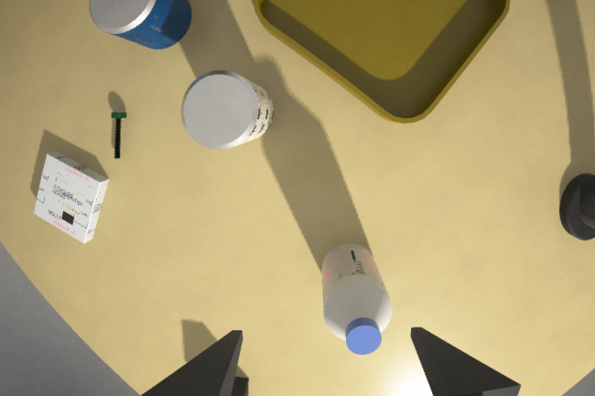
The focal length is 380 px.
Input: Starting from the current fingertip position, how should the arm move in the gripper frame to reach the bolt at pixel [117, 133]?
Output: 23.3 cm to the left; 9.6 cm up; 26.3 cm forward.
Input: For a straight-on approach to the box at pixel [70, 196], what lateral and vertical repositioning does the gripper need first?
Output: 30.5 cm to the left; 2.3 cm up.
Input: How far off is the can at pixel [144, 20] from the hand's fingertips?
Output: About 30.1 cm.
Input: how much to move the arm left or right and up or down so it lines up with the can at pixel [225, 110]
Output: 7.4 cm to the left; 10.9 cm up.
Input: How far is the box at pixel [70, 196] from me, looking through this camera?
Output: About 41.3 cm.
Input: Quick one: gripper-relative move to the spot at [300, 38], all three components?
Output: 1.5 cm to the left; 19.2 cm up; 26.5 cm forward.
